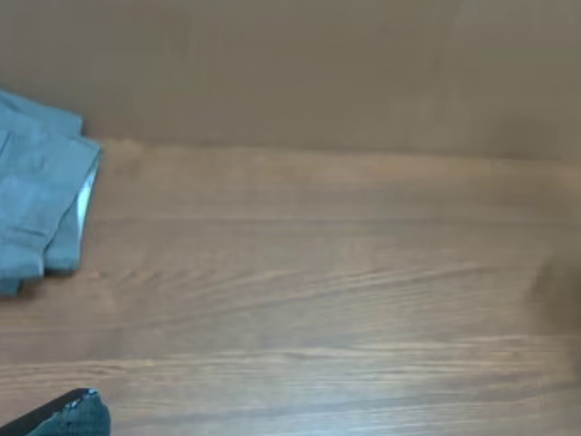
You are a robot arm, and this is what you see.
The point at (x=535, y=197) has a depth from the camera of 36 in.
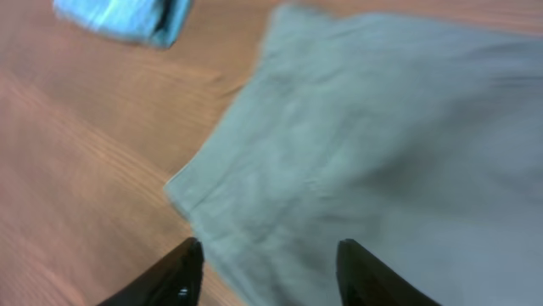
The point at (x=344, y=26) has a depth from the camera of 10 in.
